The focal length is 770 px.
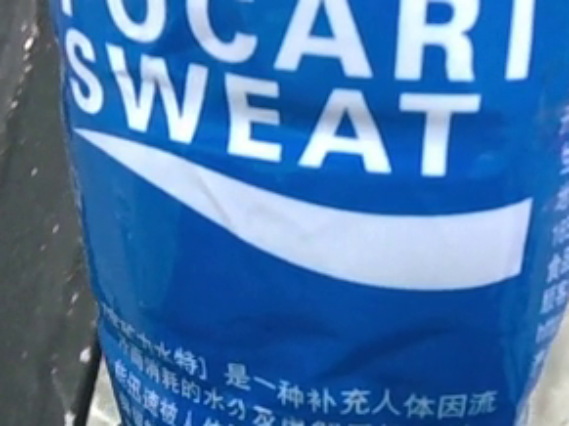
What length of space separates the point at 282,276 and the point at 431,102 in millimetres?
17

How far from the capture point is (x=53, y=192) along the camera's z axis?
243 mm

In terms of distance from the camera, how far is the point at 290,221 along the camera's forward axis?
56 millimetres

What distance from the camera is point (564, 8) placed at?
0.051 metres

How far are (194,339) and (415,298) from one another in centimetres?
2.0

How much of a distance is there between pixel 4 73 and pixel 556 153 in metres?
0.224

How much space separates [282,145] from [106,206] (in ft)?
0.063

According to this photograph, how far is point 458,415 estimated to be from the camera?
6.2 cm

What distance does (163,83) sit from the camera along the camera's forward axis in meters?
0.056

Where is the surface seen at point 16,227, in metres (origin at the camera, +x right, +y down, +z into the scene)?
(-0.082, 0.005, 0.242)

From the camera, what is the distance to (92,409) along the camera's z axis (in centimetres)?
23.3

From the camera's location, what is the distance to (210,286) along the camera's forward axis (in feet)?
0.200

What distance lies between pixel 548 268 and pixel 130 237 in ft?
0.112

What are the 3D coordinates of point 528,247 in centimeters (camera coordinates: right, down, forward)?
(1.8, 0.3, 5.7)

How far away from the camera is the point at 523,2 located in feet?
0.162

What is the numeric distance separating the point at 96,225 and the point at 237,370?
0.018 metres

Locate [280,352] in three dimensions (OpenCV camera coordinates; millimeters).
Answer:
(0, 11, 61)

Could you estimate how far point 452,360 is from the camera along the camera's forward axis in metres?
0.059
